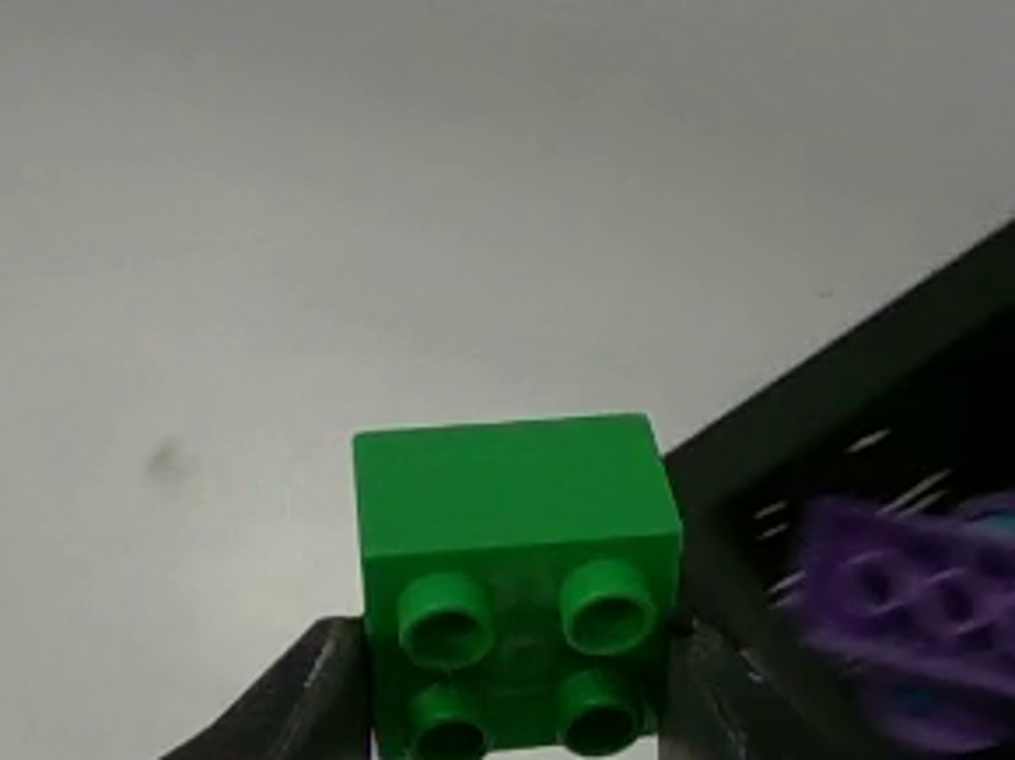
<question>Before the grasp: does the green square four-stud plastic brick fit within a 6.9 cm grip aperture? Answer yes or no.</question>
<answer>yes</answer>
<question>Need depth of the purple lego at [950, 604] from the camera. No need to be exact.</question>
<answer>28 cm</answer>
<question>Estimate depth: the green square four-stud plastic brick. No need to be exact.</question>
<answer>13 cm</answer>
